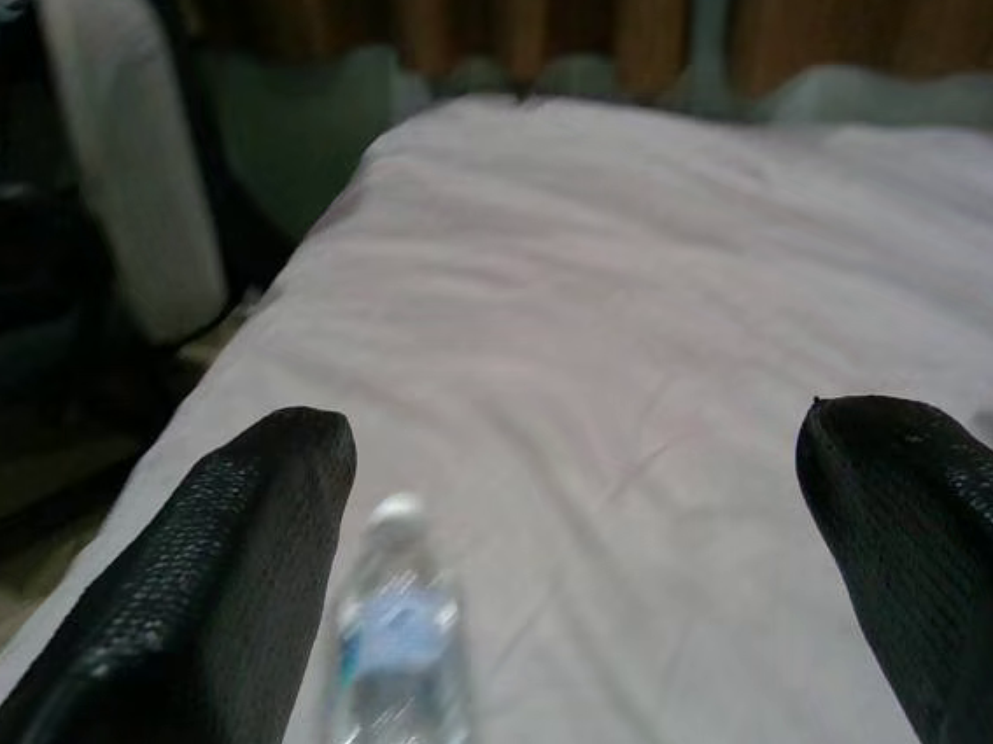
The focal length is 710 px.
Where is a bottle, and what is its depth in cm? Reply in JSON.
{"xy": [400, 732], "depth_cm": 31.5}
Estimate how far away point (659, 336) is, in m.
0.547
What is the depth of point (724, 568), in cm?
38.4
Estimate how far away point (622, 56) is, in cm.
80.9
